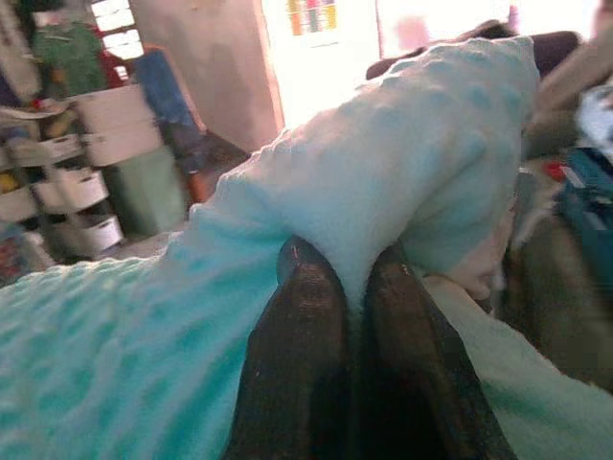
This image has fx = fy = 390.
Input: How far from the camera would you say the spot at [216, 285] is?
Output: The camera is 10.5 cm from the spot at [216, 285].
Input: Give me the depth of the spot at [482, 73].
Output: 13.5 cm, roughly.
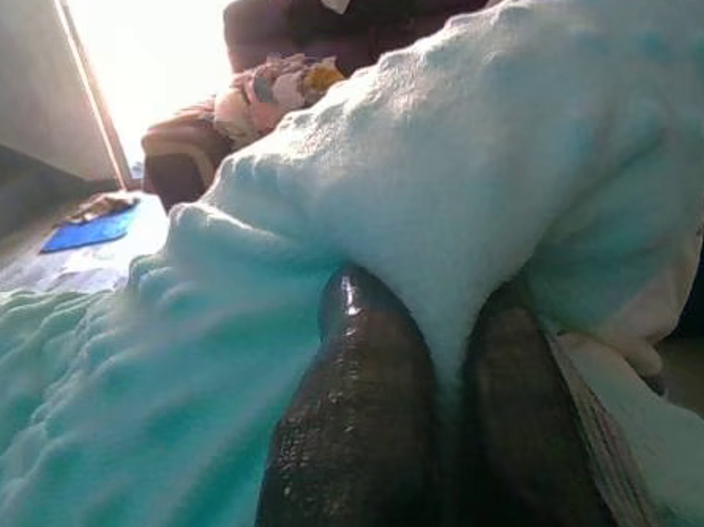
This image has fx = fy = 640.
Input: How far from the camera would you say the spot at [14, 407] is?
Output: The camera is 13.3 cm from the spot at [14, 407].
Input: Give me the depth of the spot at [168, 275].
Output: 12.5 cm, roughly.
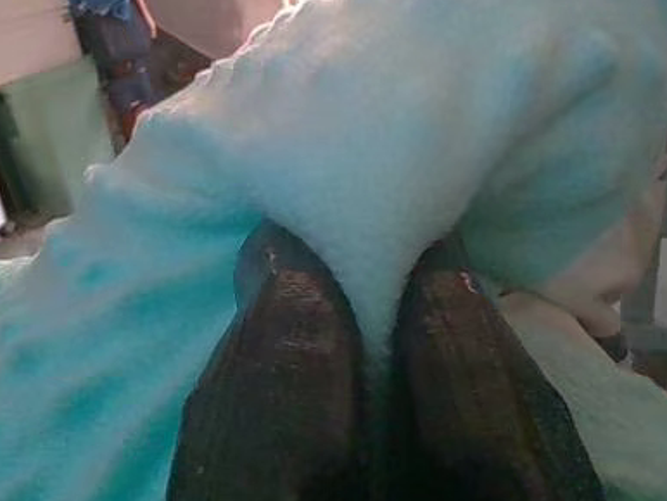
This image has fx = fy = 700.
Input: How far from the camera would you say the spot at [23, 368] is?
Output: The camera is 10.5 cm from the spot at [23, 368].
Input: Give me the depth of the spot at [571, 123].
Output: 11.1 cm, roughly.
